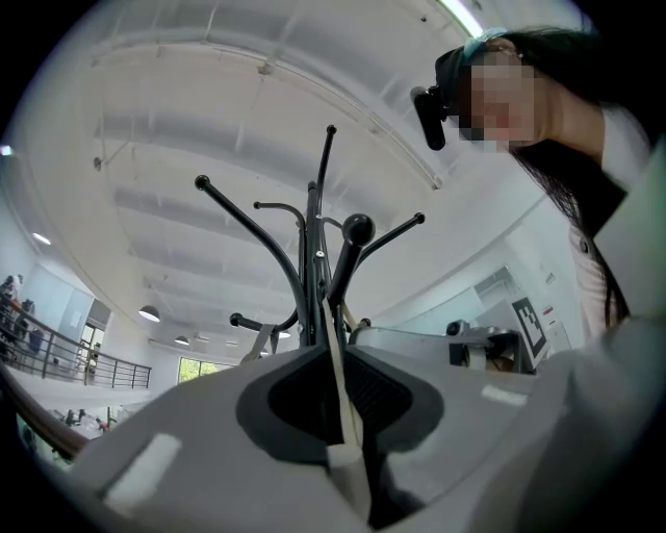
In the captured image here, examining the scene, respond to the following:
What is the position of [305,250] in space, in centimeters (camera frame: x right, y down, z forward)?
(-4.4, -2.9, 23.2)

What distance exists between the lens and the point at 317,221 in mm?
267

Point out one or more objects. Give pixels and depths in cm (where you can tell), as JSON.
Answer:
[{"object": "thin beige strap", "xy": [336, 354]}, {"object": "ball-tipped hook", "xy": [358, 227], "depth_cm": 9.7}]

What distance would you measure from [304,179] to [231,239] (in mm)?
1886

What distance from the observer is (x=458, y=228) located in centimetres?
187.3

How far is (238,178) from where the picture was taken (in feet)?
6.271

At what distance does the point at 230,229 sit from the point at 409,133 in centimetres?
331.2

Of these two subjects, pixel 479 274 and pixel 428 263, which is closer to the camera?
pixel 428 263

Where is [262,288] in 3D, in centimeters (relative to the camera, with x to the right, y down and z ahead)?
(-190.7, 51.6, 394.2)

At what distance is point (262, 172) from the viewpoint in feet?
6.168

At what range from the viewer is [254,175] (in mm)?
1868

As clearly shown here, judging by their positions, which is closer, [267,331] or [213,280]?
[267,331]

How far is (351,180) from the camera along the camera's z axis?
2183 mm

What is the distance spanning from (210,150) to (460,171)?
12.125 feet

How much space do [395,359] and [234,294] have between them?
4.660 meters

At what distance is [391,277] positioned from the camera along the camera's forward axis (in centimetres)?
273.6

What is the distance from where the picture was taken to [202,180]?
15.6cm

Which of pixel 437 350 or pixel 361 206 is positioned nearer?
pixel 437 350
